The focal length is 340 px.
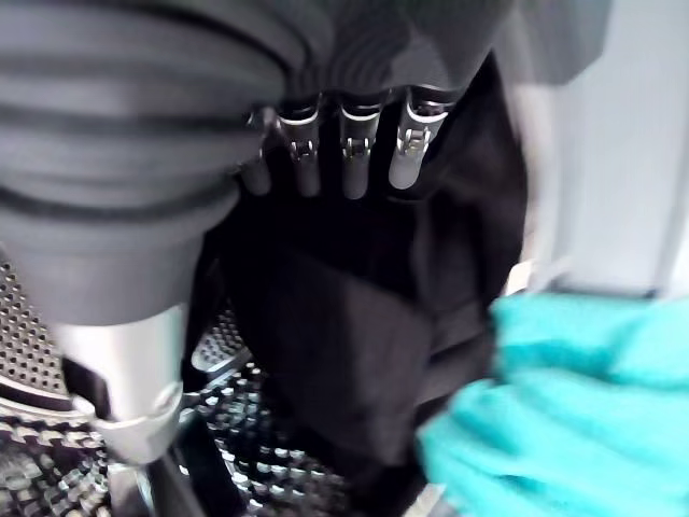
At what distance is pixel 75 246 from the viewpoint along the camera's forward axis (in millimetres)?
60

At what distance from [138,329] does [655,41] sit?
20.0 cm

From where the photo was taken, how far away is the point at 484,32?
73 mm

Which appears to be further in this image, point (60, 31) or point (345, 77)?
point (345, 77)

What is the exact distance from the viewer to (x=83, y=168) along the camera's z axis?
0.05 metres

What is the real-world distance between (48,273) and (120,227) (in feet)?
0.06

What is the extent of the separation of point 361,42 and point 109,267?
66 millimetres

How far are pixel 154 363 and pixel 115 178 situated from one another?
0.05 metres

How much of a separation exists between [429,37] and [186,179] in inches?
2.20

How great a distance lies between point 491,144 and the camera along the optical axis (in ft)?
0.51

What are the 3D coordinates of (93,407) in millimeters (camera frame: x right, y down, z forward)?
(-59, 34, 86)

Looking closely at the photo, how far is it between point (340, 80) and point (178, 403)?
0.09 meters

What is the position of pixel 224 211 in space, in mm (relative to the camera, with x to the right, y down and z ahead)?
(-22, -13, 72)

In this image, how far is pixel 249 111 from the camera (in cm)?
6.3

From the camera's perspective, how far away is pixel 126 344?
0.255 ft

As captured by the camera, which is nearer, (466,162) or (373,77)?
(373,77)

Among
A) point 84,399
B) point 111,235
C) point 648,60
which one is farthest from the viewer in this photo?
point 648,60

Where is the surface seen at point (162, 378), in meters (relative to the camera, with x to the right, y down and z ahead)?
(-0.042, 0.027, 0.088)

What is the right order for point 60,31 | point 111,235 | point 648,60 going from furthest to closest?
point 648,60, point 111,235, point 60,31

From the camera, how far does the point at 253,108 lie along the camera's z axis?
6.3 cm

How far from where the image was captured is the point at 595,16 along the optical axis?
0.12 m

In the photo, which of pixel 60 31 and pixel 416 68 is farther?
pixel 416 68

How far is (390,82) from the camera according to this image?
0.08 m
